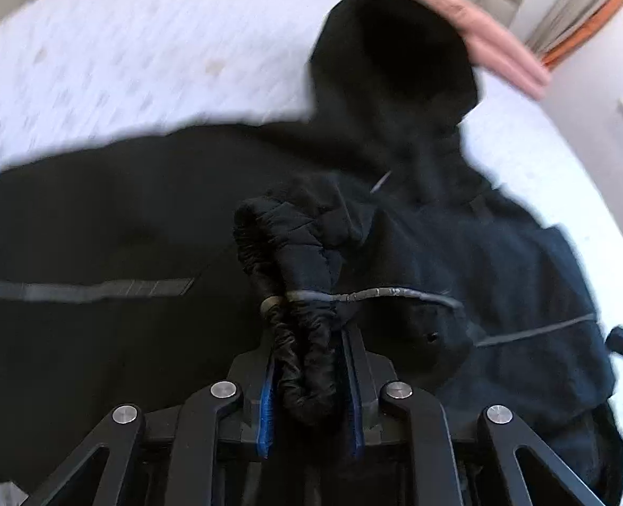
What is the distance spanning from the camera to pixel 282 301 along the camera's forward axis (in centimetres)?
10.3

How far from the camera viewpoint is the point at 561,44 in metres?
1.31

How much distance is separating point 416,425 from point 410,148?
27.8cm

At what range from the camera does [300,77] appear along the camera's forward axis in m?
0.36

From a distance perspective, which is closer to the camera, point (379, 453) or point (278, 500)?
point (379, 453)

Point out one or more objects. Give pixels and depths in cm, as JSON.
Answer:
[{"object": "black hooded jacket", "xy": [506, 261], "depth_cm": 24.9}]

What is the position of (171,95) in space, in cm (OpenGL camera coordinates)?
(-13.3, 14.7, -26.3)

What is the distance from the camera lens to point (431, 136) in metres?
0.33

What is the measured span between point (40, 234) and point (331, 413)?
16.8cm

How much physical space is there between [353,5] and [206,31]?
202 millimetres

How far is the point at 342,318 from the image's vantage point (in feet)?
0.34

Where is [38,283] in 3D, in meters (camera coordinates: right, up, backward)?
(-0.132, -0.016, -0.118)

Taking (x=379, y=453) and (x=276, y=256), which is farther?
(x=276, y=256)

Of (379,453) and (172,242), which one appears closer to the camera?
(379,453)

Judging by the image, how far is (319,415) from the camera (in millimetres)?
89

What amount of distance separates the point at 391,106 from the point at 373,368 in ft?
0.99

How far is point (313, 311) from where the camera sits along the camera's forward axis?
0.10m

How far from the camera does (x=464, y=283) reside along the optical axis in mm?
225
